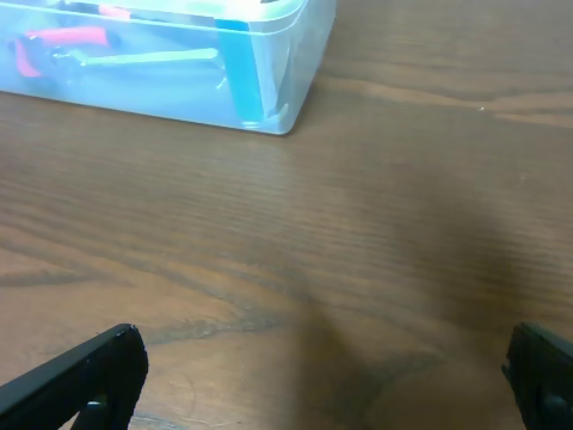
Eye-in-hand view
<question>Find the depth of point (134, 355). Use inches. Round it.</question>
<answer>Roughly 4 in</answer>
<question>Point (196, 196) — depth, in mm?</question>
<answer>Roughly 251 mm</answer>
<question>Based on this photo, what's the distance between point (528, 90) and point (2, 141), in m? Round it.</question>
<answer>Roughly 0.39 m</answer>
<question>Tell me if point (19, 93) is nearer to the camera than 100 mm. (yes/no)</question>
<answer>No</answer>
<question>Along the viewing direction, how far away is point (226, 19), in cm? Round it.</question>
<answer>Roughly 21 cm</answer>
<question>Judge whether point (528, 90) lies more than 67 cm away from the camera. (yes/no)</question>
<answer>No</answer>
